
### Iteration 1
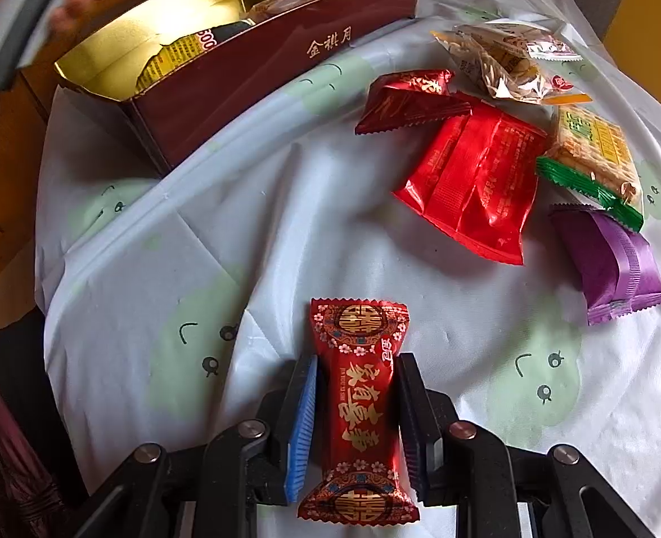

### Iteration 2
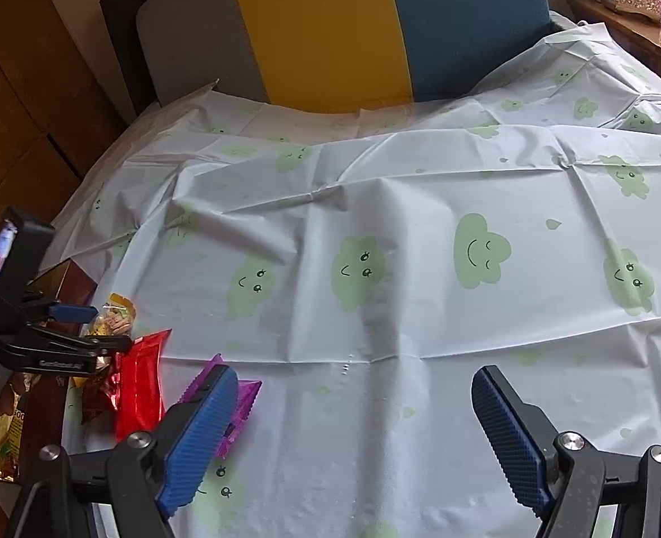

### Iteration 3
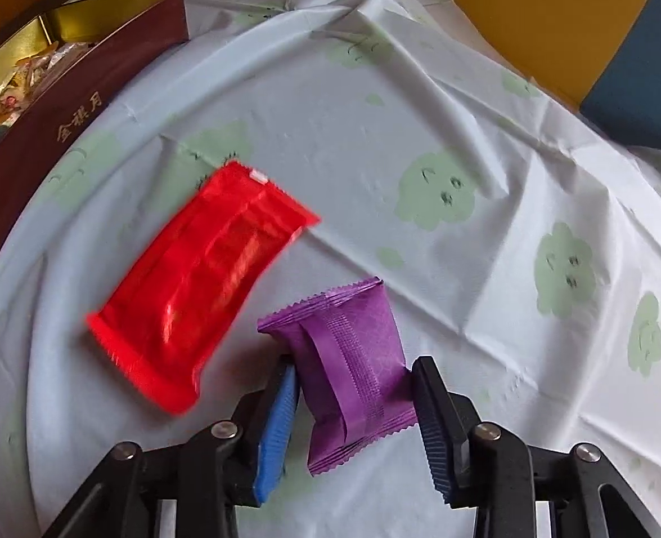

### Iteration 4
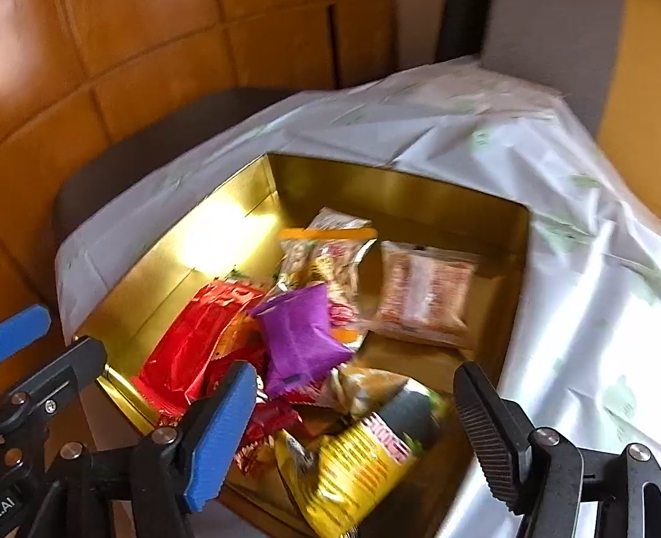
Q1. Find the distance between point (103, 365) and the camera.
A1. roughly 12.2 centimetres

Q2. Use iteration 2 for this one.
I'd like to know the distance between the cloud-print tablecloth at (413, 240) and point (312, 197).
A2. roughly 11.4 centimetres

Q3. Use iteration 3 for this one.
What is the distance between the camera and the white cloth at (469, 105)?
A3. roughly 21.9 centimetres

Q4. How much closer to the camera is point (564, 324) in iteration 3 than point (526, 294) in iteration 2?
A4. 5.0 centimetres

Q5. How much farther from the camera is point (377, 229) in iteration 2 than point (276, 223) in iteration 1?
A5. 13.0 centimetres

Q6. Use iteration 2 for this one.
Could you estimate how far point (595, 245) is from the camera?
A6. roughly 21.0 centimetres

